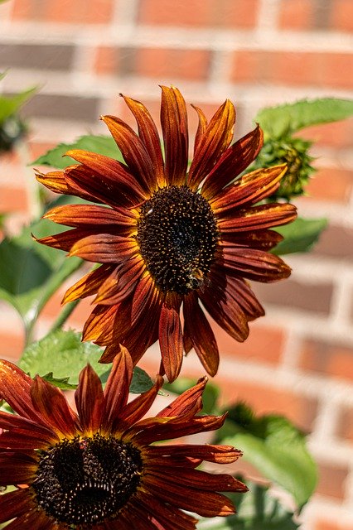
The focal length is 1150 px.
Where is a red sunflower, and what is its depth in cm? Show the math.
Pixel: (171, 233)
Edge pixels: (166, 375), (179, 92)
Size in the image = √((179 − 166)² + (375 − 92)²) = 283 px
True size ≈ 14.0 cm
Depth = focal length × true size / size in the image = 1150 × 14.0 / 283 = 56.9 cm
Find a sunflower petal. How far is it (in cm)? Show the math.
Pixel: (174, 135)
Edge pixels: (171, 87), (177, 185)
Size in the image = √((177 − 171)² + (185 − 87)²) = 98 px
True size ≈ 4.8 cm
Depth = focal length × true size / size in the image = 1150 × 4.8 / 98 = 56.3 cm
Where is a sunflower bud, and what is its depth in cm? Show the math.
Pixel: (292, 161)
Edge pixels: (279, 138), (297, 195)
Size in the image = √((297 − 279)² + (195 − 138)²) = 60 px
True size ≈ 3.1 cm
Depth = focal length × true size / size in the image = 1150 × 3.1 / 60 = 59.4 cm
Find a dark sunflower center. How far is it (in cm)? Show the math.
Pixel: (87, 479)
Edge pixels: (36, 495), (142, 462)
Size in the image = √((142 − 36)² + (495 − 462)²) = 111 px
True size ≈ 5.3 cm
Depth = focal length × true size / size in the image = 1150 × 5.3 / 111 = 54.9 cm
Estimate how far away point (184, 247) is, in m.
0.594
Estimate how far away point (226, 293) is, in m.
0.583
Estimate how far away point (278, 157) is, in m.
0.601
